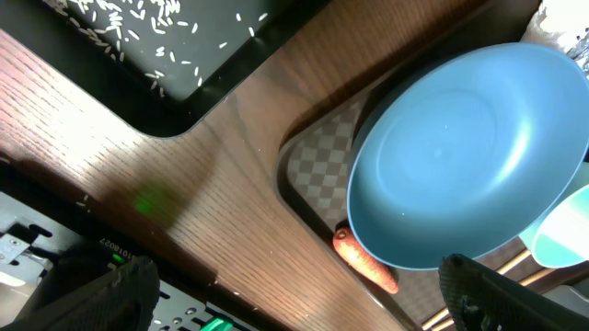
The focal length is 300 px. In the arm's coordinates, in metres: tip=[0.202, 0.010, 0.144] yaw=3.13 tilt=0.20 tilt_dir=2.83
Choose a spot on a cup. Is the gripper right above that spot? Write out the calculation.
Cup: pixel (555, 235)
Where the gripper would land: (256, 110)
Gap right in the image ≈ 0.285 m
Gap up in the image ≈ -0.127 m
Image right, in the arm's axes = (cos(yaw), sin(yaw)) = (cos(3.13), sin(3.13)) = (-1.000, 0.012)
Image up, in the arm's axes = (-sin(yaw), cos(yaw)) = (-0.012, -1.000)
Move = gap right × image right + gap up × image up = 0.285 × (-1.000, 0.012) + (-0.127) × (-0.012, -1.000) = (-0.283, 0.130) m
Target = tip + move = (0.202, 0.010) + (-0.283, 0.130) = (-0.081, 0.140) m
Length of the move = √((-0.283)² + 0.130²) = 0.311 m
Lined up (within 0.02 m)? 0.311 ≥ 0.02, so no
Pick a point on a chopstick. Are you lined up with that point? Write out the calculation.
Chopstick: pixel (520, 258)
Where the gripper would land: (256, 110)
Gap right in the image ≈ 0.323 m
Gap up in the image ≈ -0.210 m
Image right, in the arm's axes = (cos(yaw), sin(yaw)) = (cos(3.13), sin(3.13)) = (-1.000, 0.012)
Image up, in the arm's axes = (-sin(yaw), cos(yaw)) = (-0.012, -1.000)
Move = gap right × image right + gap up × image up = 0.323 × (-1.000, 0.012) + (-0.210) × (-0.012, -1.000) = (-0.320, 0.214) m
Target = tip + move = (0.202, 0.010) + (-0.320, 0.214) = (-0.118, 0.224) m
Length of the move = √((-0.320)² + 0.214²) = 0.385 m
Lined up (within 0.02 m)? 0.385 ≥ 0.02, so no
